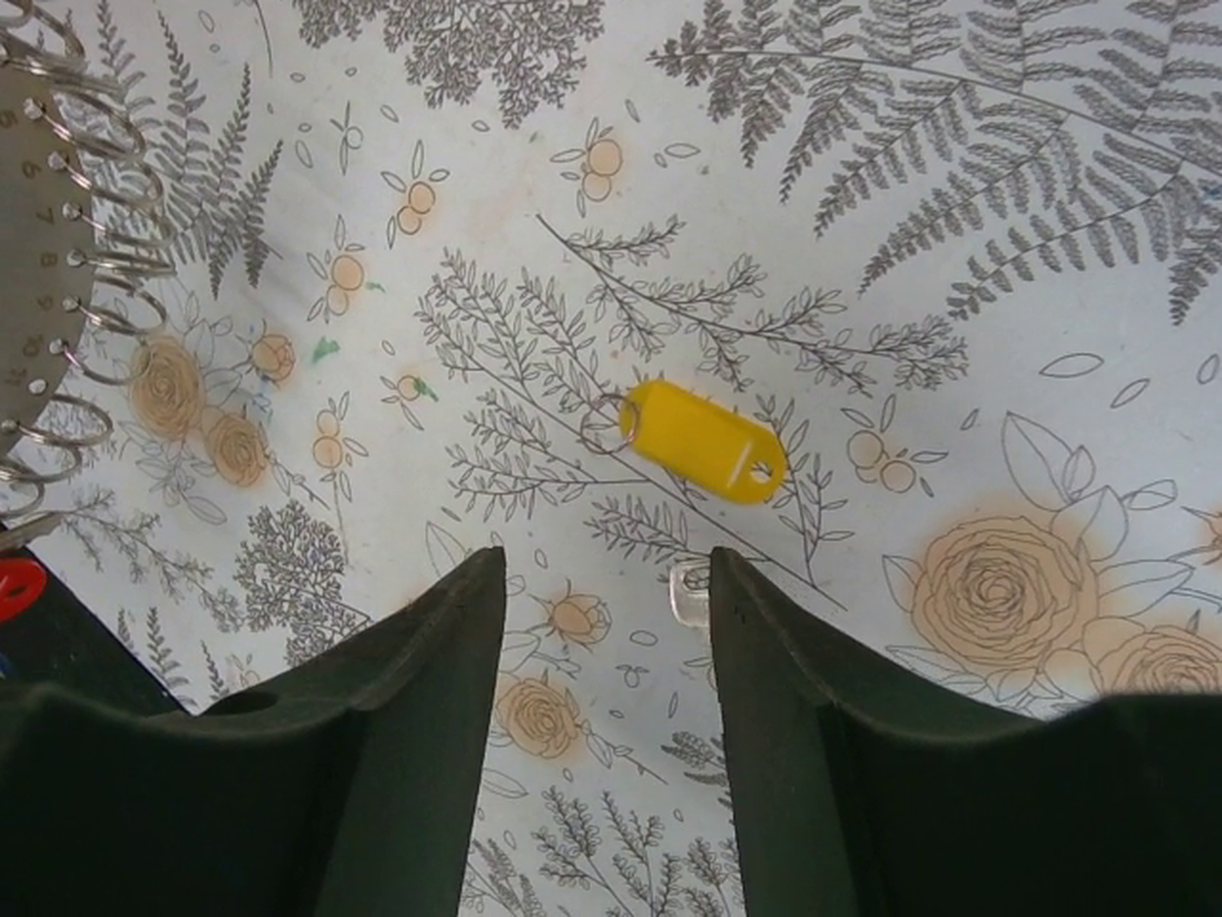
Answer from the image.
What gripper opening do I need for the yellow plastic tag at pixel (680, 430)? 2.1 centimeters
